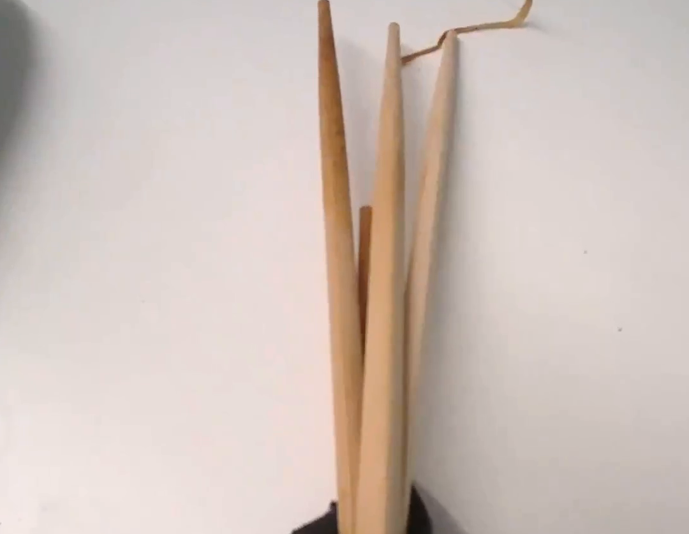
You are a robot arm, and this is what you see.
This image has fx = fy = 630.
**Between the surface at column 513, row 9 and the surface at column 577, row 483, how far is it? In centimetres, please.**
About 14.8 cm.

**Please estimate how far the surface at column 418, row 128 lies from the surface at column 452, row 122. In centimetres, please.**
About 0.9 cm.

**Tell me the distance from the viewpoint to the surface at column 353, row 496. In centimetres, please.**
About 10.9 cm.

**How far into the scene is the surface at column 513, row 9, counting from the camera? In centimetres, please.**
About 19.8 cm.

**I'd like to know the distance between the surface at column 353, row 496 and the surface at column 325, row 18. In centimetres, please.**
About 14.0 cm.

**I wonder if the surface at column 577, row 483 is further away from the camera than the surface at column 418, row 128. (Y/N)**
N.

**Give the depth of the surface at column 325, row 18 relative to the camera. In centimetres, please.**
About 19.0 cm.

